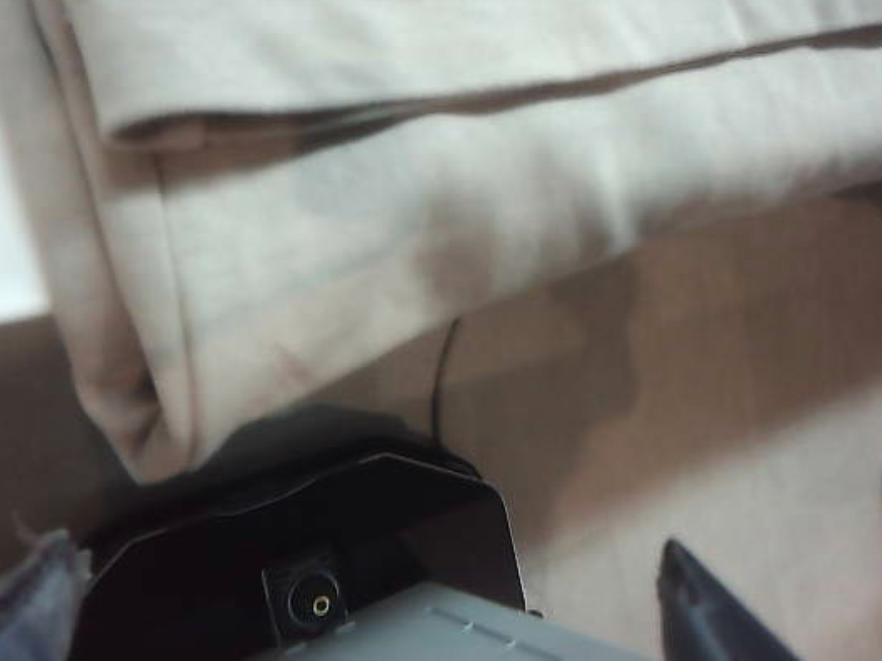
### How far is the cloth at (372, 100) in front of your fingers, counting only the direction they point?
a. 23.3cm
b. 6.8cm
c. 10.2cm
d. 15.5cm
b

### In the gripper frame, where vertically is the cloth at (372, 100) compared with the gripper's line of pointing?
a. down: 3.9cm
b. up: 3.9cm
b

